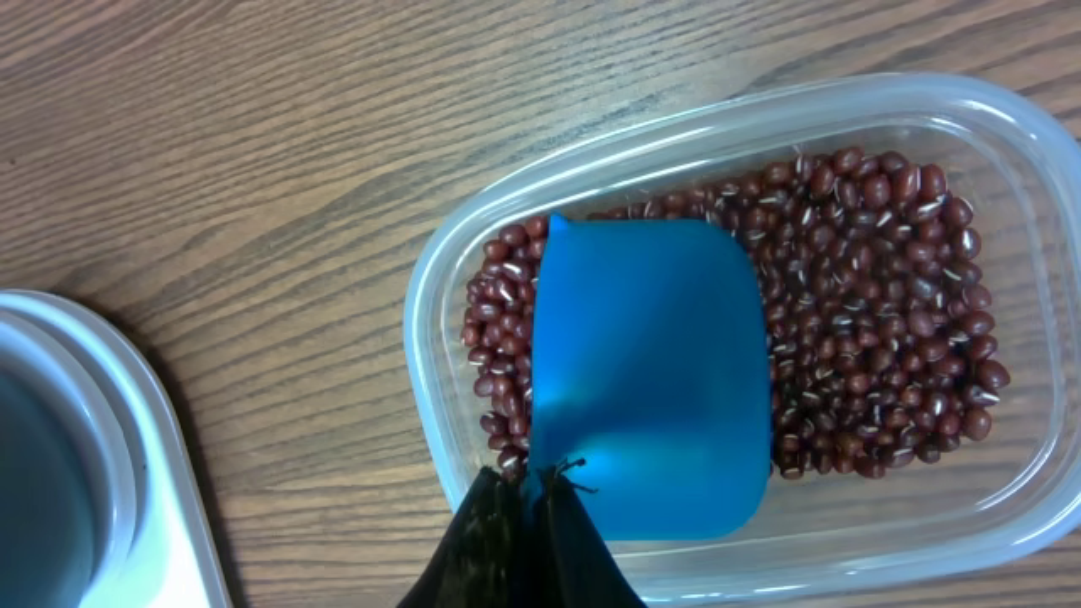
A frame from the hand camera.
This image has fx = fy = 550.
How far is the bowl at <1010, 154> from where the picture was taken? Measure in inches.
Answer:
around 4.7 inches
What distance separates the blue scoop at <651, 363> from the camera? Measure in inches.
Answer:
around 4.2 inches
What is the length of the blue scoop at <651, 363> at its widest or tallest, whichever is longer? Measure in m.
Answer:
around 0.071 metres
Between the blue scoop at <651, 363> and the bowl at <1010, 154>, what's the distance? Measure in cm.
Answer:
around 9.4 centimetres
